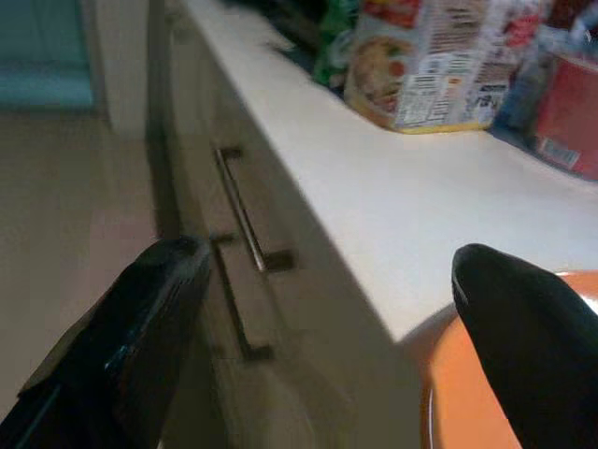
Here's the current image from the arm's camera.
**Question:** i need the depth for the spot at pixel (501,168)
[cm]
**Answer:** 32 centimeters.

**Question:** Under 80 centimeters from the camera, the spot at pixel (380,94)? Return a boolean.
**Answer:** True

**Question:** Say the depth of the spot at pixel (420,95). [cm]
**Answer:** 32 centimeters.

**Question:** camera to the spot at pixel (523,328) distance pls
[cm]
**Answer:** 7 centimeters.

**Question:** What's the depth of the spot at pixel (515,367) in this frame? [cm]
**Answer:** 7 centimeters.

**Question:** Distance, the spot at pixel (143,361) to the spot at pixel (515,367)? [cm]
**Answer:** 7 centimeters.

